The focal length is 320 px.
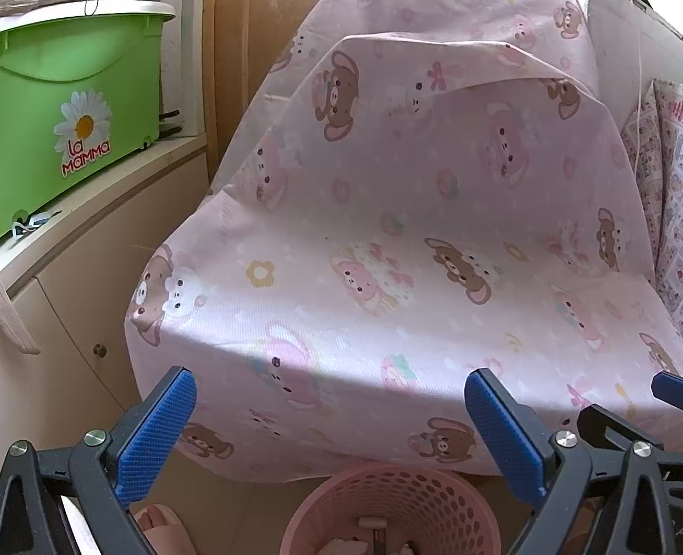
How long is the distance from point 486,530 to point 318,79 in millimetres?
538

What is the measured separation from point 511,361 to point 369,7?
1.681 ft

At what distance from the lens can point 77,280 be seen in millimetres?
317

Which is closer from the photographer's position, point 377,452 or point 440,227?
point 377,452

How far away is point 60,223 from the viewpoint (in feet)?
0.900

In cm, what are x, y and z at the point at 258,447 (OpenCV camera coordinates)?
(-9.6, 20.0, 33.1)

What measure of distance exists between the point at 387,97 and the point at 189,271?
24.7cm

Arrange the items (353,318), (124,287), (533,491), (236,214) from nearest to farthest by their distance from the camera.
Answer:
1. (533,491)
2. (353,318)
3. (236,214)
4. (124,287)

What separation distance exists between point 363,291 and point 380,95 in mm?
198

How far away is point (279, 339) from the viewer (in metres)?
0.204

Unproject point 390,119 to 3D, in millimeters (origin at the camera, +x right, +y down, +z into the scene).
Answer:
(51, -162, 300)

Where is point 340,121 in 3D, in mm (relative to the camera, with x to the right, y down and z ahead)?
(0, -167, 316)

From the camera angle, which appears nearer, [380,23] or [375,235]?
[375,235]

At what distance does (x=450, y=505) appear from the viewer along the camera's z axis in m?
0.324

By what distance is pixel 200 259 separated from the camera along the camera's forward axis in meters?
0.252

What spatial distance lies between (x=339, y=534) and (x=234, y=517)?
17.8cm

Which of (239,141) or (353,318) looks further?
(239,141)

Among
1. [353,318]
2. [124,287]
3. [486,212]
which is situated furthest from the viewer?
[124,287]

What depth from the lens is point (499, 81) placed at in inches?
9.58

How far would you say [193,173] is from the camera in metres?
0.560

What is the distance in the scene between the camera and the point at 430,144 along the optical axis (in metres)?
0.303

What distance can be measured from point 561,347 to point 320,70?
34.2 cm

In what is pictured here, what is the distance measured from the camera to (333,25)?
355mm
